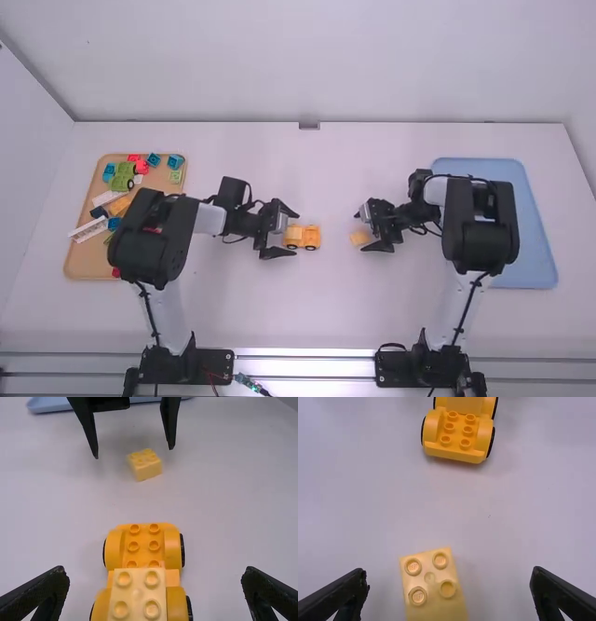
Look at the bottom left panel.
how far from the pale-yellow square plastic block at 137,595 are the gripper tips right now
approximately 1.6 cm
